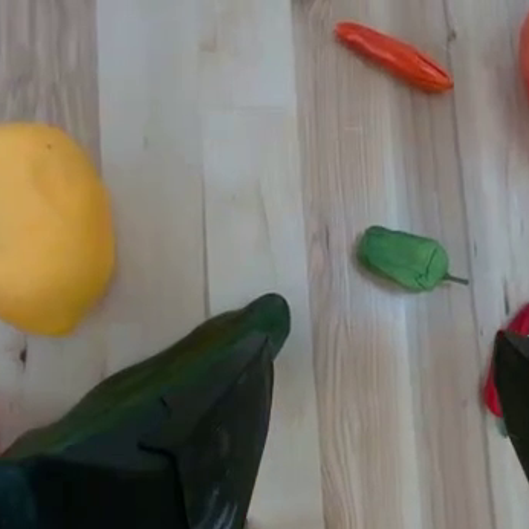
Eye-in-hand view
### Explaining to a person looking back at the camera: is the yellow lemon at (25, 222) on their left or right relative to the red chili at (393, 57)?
Right

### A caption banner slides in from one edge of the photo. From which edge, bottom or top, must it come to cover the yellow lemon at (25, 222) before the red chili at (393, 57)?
Bottom

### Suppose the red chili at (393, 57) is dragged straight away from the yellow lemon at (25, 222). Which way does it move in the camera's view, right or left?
Right

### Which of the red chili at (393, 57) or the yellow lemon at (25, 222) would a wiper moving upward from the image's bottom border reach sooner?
The yellow lemon

